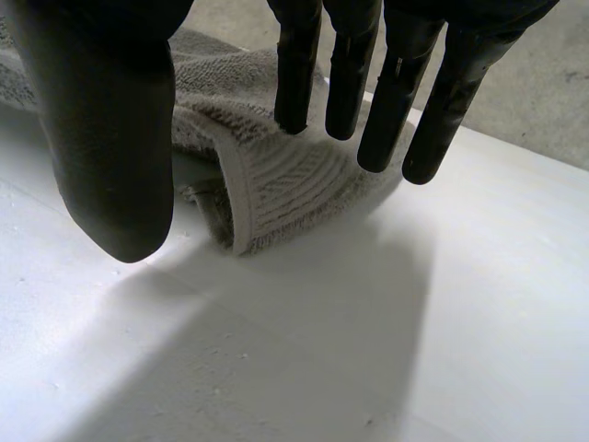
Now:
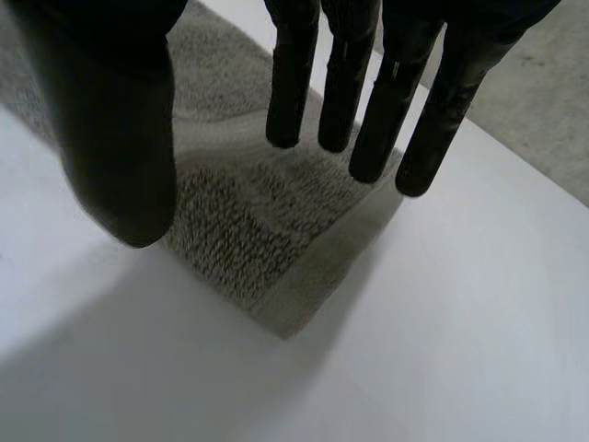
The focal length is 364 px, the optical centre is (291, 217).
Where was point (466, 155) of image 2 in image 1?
[543, 186]
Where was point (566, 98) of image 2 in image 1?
out of view
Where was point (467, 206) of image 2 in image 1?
[578, 243]
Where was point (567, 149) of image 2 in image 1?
out of view
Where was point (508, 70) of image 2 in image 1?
[553, 90]
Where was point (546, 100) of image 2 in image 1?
out of view
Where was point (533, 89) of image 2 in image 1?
[587, 102]
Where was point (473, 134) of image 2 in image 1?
[536, 162]
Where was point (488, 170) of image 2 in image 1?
[573, 196]
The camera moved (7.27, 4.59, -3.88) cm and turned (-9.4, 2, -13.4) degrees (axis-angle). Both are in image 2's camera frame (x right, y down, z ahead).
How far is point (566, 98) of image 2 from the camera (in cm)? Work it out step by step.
In image 1: out of view, so can't triangulate
Depth ~ 50.5 cm
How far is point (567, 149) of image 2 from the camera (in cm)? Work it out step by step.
In image 1: out of view, so can't triangulate
Depth ~ 52.9 cm
